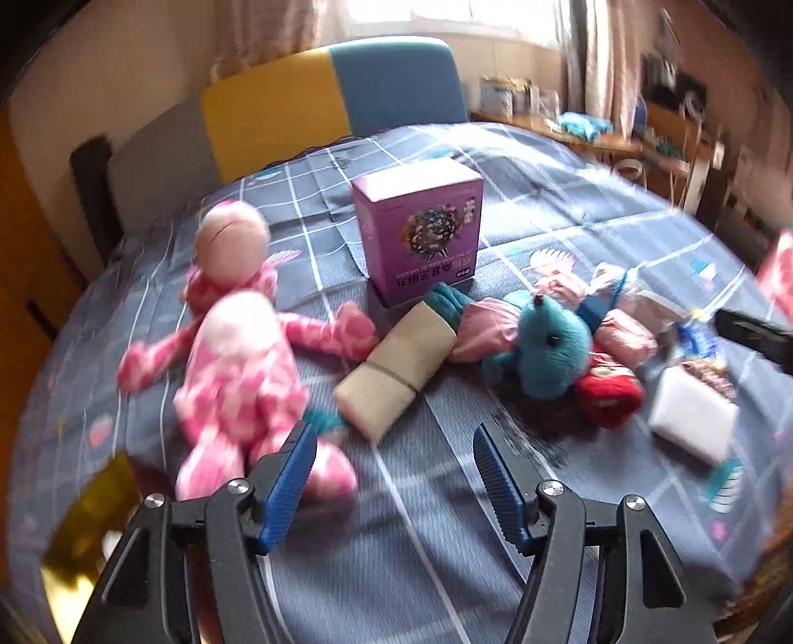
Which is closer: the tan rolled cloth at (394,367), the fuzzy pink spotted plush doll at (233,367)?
The fuzzy pink spotted plush doll
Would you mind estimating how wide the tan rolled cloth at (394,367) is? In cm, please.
4.6 cm
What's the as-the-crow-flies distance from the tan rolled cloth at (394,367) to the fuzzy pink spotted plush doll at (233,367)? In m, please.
0.110 m
